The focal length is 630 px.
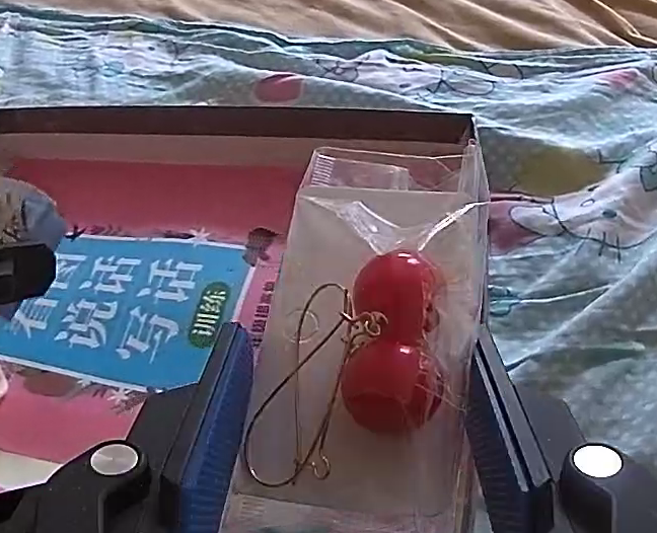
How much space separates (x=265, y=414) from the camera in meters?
0.117

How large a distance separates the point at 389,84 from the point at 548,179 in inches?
5.02

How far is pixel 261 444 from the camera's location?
115 mm

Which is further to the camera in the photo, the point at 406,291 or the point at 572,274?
the point at 572,274

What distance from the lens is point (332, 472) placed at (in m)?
0.109

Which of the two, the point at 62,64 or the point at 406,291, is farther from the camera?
the point at 62,64

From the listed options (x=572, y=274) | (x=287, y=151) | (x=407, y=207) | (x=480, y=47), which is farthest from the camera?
(x=480, y=47)

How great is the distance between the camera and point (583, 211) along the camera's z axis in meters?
0.277

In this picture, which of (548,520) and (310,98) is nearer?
(548,520)

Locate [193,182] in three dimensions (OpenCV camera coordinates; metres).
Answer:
(-0.075, -0.045, 0.335)

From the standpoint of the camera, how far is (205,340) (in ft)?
0.855

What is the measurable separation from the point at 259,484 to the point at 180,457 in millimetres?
36

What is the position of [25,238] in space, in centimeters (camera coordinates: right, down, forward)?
(-10.2, -0.7, 19.3)

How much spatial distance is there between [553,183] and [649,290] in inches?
3.37

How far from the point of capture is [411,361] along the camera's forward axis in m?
0.103

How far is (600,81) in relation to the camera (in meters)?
0.356

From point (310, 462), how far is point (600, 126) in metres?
0.301

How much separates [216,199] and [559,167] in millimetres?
181

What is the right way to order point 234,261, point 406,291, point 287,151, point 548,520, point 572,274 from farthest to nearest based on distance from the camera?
point 287,151, point 234,261, point 572,274, point 406,291, point 548,520

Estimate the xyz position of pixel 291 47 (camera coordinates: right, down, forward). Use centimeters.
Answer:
(-2.8, -16.2, 44.2)

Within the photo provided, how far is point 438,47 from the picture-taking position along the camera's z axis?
1.348 ft

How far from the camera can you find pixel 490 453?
88mm

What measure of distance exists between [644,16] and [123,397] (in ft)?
1.560
